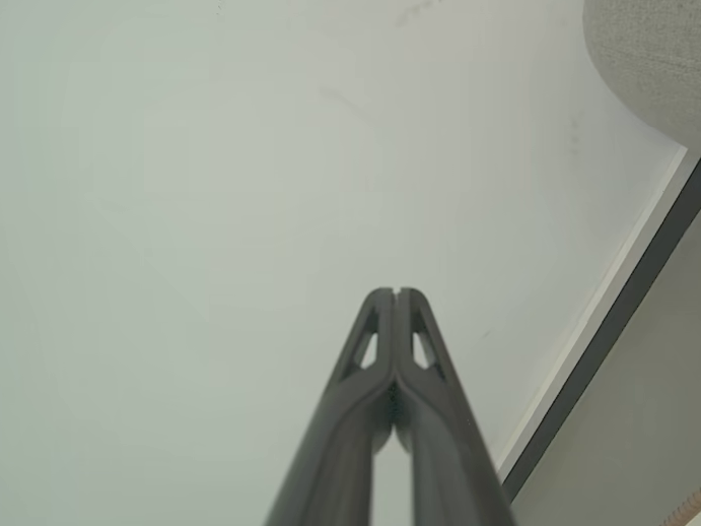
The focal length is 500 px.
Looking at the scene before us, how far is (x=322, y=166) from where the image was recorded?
56.6 centimetres

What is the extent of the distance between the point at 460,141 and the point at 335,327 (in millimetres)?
288

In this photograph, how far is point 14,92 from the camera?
1.745 feet

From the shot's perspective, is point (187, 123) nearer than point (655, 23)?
No

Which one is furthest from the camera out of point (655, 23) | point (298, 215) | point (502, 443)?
point (502, 443)

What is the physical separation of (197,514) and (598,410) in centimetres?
66.4

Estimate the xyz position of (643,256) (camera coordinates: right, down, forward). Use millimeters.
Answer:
(384, -9, 615)

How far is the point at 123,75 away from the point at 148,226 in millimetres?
166

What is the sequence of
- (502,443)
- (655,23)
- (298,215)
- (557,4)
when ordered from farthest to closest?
(502,443), (298,215), (557,4), (655,23)

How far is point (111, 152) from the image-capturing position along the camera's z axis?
560mm

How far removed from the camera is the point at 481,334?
67.4cm

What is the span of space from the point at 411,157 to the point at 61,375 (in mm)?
547

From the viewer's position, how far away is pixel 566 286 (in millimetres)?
641

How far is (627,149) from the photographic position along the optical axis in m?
0.558

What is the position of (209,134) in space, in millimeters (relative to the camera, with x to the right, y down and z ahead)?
(-153, -138, 551)

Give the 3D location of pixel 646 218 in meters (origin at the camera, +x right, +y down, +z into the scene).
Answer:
(0.374, -0.057, 0.594)

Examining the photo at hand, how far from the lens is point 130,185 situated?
576 millimetres

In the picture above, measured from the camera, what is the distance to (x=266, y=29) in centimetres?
50.4

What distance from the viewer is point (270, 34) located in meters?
0.506

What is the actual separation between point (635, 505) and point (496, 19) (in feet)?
2.006

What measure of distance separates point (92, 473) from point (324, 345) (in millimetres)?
428

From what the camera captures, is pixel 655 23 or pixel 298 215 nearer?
pixel 655 23

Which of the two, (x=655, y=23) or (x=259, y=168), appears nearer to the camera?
(x=655, y=23)
